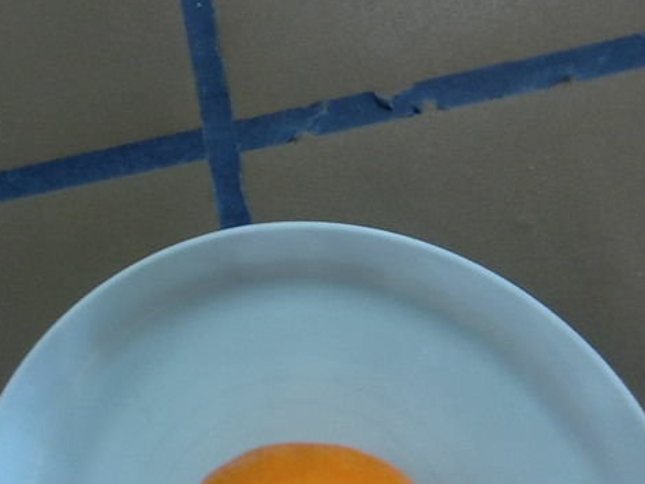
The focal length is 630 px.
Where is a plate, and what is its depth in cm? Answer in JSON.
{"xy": [248, 338], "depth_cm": 18.1}
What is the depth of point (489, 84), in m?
0.181
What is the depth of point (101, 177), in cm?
19.9
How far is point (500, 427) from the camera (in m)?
0.167
